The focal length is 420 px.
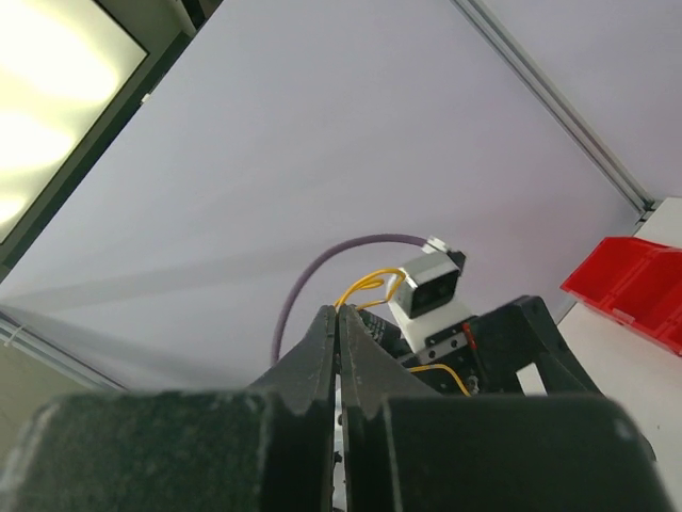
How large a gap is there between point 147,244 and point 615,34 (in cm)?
87.8

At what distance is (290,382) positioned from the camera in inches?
3.15

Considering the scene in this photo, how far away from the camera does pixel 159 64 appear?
13.291ft

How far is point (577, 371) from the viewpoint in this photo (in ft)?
0.949

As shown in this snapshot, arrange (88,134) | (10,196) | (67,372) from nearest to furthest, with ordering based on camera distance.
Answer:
1. (67,372)
2. (10,196)
3. (88,134)

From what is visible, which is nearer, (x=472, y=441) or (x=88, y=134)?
(x=472, y=441)

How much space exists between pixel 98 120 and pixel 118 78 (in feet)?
1.691

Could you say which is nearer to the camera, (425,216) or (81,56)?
(425,216)

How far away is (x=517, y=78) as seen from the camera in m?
0.848

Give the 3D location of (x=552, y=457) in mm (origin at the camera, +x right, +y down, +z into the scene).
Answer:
(16, 14, 31)

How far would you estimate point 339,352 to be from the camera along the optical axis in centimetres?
10.0

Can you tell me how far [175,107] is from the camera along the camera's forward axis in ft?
2.463

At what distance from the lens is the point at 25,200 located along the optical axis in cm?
366.1

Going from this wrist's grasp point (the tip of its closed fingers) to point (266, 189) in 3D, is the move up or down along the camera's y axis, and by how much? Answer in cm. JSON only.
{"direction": "up", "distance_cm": 15.8}

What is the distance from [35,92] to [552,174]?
11.241 feet

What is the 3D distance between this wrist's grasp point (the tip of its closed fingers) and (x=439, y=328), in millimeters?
191

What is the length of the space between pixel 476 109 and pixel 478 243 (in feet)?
0.922

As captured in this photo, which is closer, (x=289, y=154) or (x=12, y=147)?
(x=289, y=154)

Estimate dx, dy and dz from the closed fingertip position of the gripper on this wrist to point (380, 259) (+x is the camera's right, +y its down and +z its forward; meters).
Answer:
(0.083, -0.022, 0.729)

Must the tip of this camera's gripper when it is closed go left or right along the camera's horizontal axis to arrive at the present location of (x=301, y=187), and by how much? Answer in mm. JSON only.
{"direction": "left", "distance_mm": 80}

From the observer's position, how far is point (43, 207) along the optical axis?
4059 mm

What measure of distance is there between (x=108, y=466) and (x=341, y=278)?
2.764 feet

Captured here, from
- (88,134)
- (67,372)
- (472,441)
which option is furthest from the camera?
(88,134)

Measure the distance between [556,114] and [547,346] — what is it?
0.740 meters

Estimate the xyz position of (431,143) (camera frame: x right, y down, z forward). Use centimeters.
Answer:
(18.1, -24.1, 84.6)

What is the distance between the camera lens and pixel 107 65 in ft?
11.044

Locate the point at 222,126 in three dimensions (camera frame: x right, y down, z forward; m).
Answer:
(-0.224, -0.252, 0.771)
